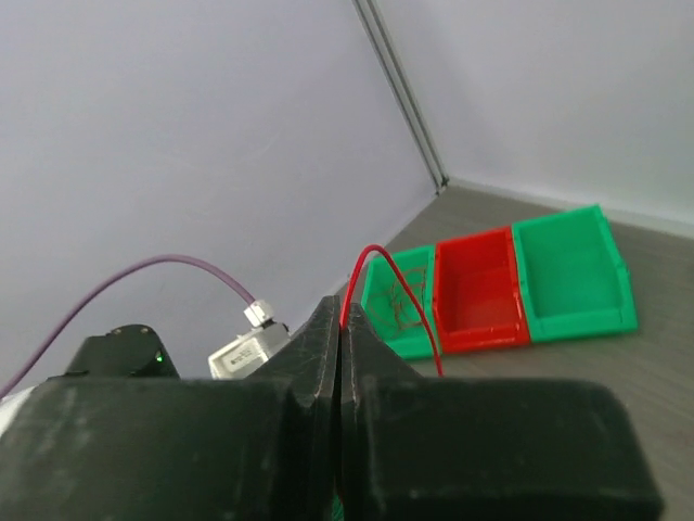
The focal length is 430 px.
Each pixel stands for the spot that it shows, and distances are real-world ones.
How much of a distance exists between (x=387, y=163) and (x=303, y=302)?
13.77 inches

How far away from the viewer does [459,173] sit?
0.941 m

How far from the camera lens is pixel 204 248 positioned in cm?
76.3

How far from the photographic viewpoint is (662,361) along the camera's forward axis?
1.581 feet

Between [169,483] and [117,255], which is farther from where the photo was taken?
[117,255]

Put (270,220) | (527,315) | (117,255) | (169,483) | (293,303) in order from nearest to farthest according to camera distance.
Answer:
(169,483) < (527,315) < (117,255) < (270,220) < (293,303)

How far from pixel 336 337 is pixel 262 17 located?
29.15 inches

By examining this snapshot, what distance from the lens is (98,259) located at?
2.220ft

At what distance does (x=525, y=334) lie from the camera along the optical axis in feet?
1.796

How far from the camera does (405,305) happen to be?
73.3cm

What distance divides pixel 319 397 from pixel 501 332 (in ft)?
1.790

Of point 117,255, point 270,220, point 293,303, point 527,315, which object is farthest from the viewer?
point 293,303

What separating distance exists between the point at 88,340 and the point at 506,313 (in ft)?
1.737

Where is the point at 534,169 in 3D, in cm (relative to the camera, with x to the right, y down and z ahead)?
(33.4, -16.2, 76.1)

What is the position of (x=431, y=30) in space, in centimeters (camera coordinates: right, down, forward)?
(14.0, -39.1, 71.9)

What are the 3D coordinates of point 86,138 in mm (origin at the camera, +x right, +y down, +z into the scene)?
(-387, -179, 619)

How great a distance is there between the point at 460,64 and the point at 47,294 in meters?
0.768

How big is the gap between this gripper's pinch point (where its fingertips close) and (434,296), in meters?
0.479

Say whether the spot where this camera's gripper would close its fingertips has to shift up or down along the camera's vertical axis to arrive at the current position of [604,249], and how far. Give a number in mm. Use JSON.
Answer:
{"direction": "up", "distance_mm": 32}

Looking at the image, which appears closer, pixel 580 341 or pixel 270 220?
pixel 580 341

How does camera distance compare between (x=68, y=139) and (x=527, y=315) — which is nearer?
(x=527, y=315)

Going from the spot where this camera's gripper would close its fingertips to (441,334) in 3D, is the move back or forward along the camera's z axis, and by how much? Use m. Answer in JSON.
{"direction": "forward", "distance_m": 0.444}

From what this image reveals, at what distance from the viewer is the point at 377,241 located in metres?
0.970

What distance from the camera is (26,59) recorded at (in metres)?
0.559

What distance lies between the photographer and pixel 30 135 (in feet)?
1.916

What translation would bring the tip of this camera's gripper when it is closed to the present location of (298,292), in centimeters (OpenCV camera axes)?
(-10.3, 5.0, 74.9)

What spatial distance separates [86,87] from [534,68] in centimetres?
65.0
